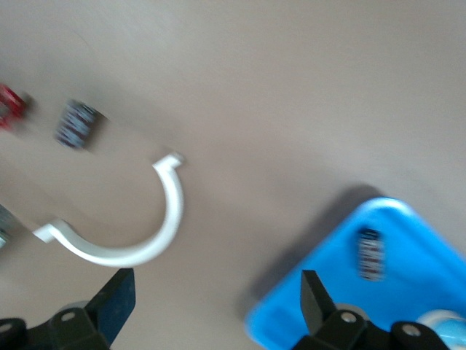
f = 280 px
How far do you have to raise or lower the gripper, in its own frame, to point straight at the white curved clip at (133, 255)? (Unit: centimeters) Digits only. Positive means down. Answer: 4.9
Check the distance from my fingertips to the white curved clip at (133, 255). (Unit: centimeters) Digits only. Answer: 21.9
